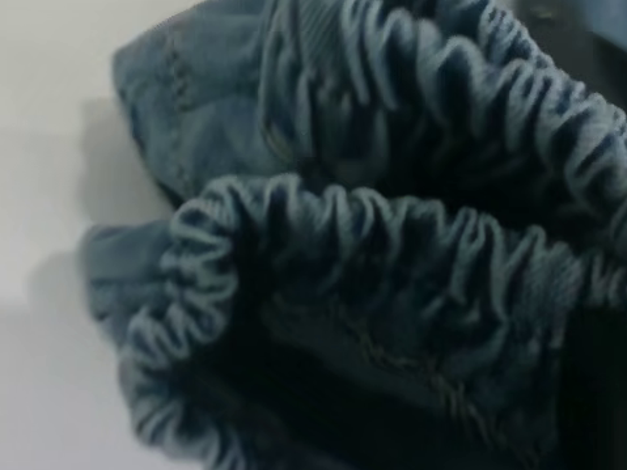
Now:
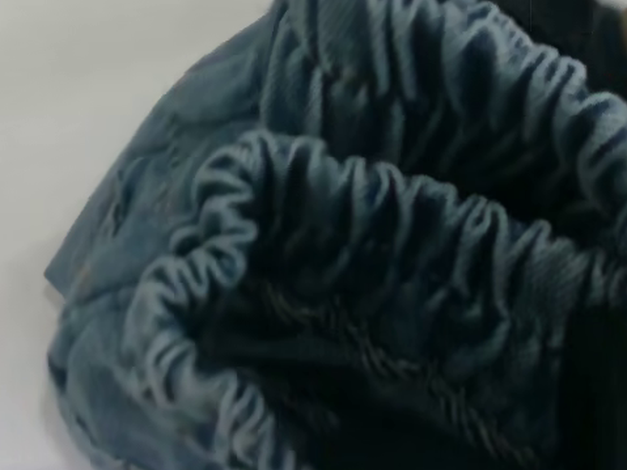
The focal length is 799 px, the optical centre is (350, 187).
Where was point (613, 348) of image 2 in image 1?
on the gripper
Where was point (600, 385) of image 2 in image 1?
on the gripper
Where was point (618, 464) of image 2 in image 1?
on the gripper
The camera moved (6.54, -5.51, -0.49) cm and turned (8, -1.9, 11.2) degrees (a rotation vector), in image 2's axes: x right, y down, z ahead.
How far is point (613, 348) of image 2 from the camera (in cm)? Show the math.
Match in image 1: it moves with the camera, so can't triangulate
Depth ≈ 11.1 cm
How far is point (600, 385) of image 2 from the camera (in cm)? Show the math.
Match in image 1: it moves with the camera, so can't triangulate
Depth ≈ 10.3 cm
